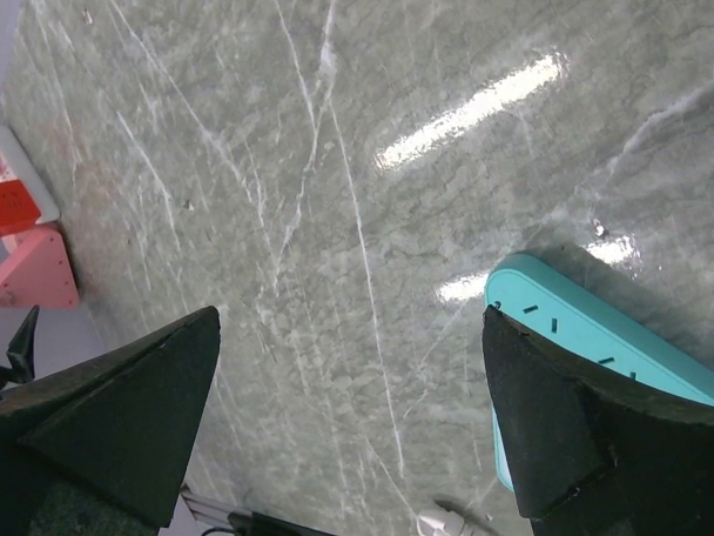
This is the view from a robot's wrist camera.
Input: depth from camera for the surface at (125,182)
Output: 520 mm
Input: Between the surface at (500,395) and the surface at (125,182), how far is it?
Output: 512 mm
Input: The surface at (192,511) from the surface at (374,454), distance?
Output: 660 mm
